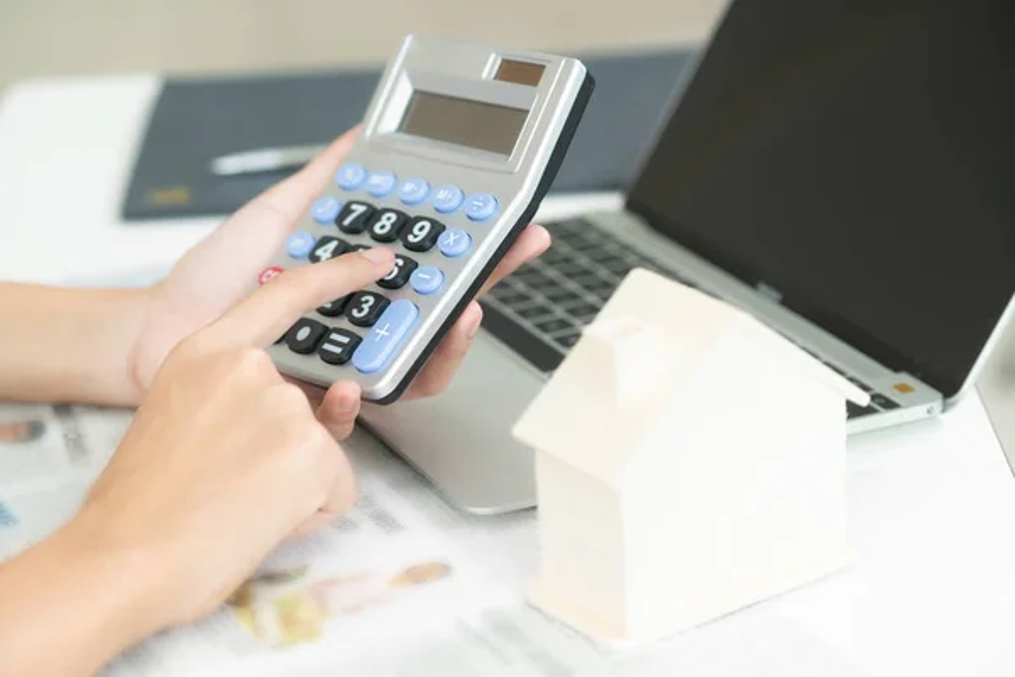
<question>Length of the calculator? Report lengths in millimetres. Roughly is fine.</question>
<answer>150 mm</answer>
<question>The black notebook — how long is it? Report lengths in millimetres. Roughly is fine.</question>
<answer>297 mm</answer>
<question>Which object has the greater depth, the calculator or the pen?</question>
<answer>the pen</answer>
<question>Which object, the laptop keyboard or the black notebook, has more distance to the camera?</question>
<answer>the black notebook</answer>
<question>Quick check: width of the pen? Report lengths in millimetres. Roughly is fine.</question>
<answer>11 mm</answer>
